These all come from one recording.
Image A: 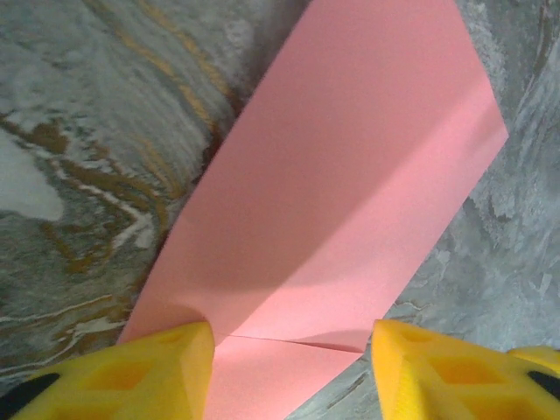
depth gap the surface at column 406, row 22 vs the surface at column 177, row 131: 2.1cm
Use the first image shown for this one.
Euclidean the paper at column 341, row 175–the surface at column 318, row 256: 2.6cm
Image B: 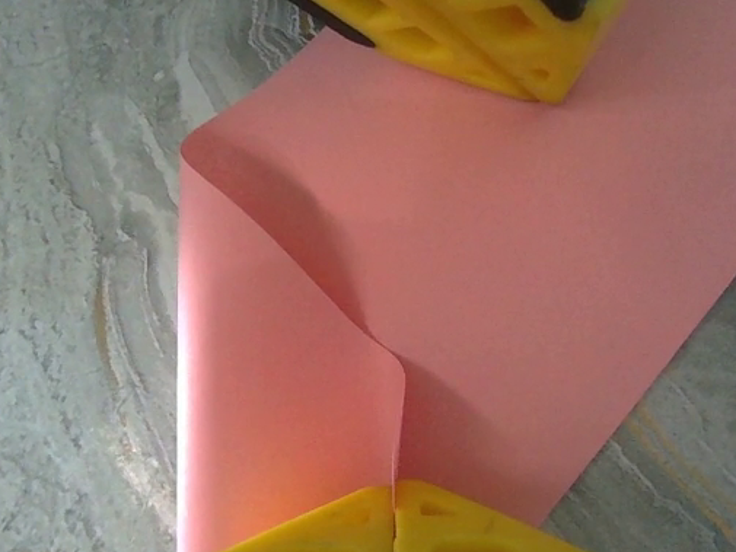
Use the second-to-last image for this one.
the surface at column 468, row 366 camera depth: 6.9cm
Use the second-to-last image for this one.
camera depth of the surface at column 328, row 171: 9.6cm
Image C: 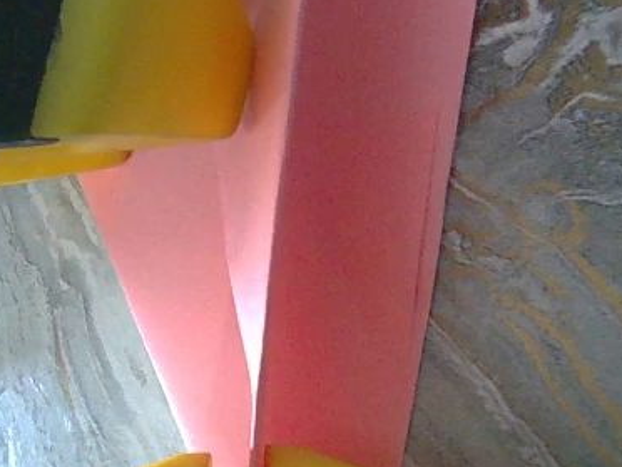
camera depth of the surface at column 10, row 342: 14.9cm
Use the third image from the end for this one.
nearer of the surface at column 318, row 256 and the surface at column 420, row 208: the surface at column 318, row 256
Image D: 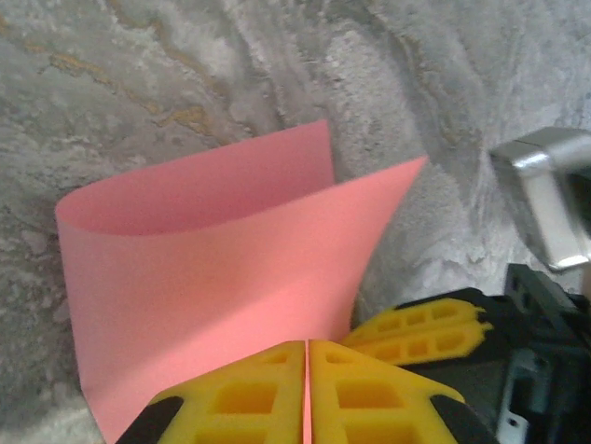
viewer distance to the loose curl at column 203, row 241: 10.0cm
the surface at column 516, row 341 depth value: 11.6cm
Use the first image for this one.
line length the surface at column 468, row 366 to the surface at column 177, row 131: 7.6cm
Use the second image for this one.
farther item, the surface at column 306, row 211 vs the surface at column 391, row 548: the surface at column 306, row 211
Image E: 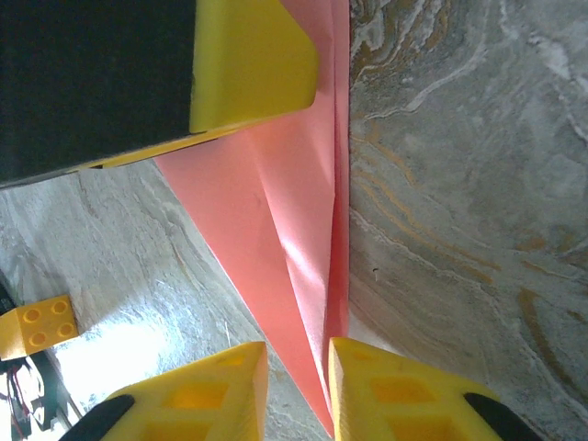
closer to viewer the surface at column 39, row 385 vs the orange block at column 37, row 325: the orange block at column 37, row 325
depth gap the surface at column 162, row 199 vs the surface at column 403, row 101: 7.4cm
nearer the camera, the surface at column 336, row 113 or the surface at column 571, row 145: the surface at column 571, row 145
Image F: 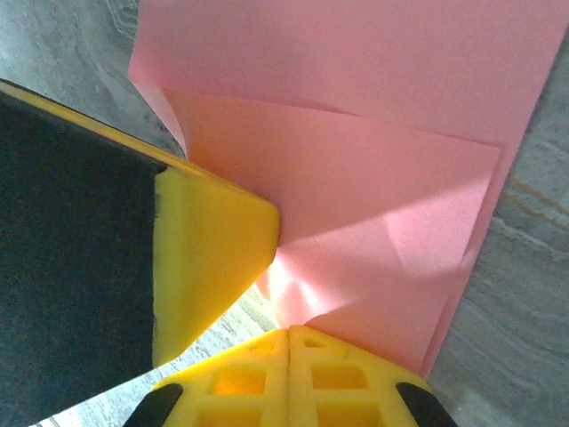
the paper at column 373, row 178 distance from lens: 7.3cm
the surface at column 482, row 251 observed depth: 6.5cm
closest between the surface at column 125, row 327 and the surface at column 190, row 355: the surface at column 125, row 327
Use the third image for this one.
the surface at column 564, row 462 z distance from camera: 8.3cm
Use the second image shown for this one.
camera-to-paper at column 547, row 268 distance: 10.4cm
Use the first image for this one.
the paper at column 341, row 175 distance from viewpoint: 9.9cm
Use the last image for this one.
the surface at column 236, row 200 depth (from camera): 6.8cm
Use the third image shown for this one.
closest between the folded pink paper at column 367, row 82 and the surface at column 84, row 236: the folded pink paper at column 367, row 82
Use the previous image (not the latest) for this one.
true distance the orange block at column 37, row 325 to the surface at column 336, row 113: 24.9cm
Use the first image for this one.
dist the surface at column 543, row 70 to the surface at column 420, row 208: 9.6cm
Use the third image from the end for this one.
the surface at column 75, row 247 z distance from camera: 7.9cm
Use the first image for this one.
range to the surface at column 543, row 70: 15.5cm
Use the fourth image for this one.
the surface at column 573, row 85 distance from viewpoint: 42.7cm
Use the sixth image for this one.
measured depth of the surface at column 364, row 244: 7.7cm
